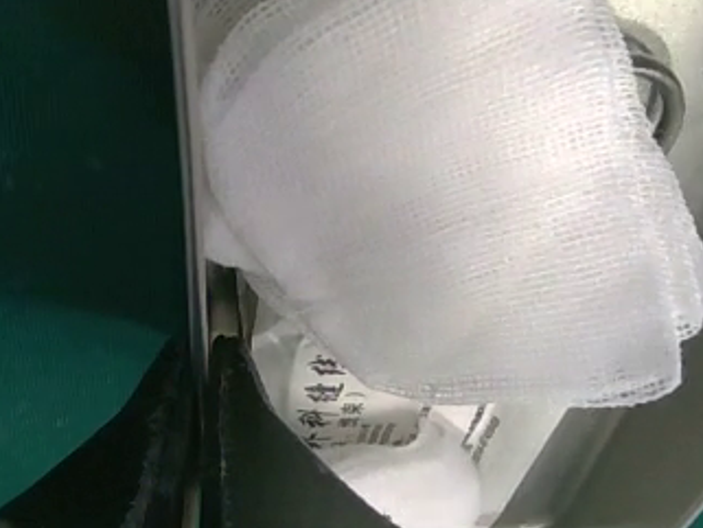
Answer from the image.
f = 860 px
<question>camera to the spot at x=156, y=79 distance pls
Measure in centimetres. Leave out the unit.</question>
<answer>10.6</answer>
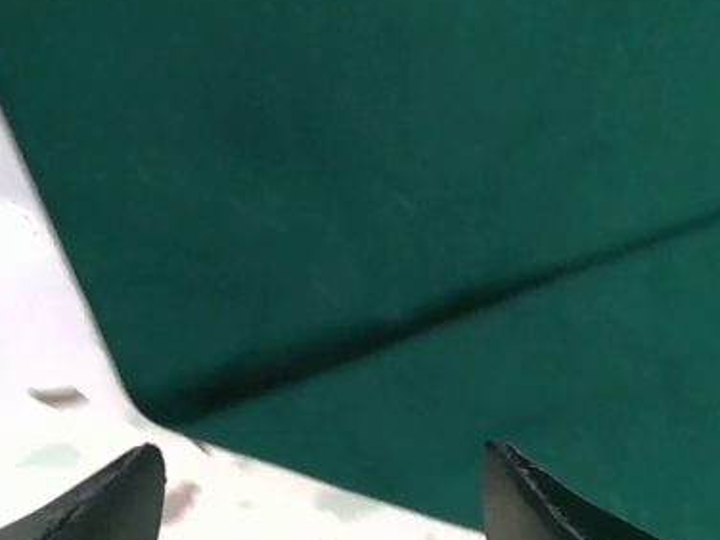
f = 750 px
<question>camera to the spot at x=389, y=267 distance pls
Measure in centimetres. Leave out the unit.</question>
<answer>23.3</answer>
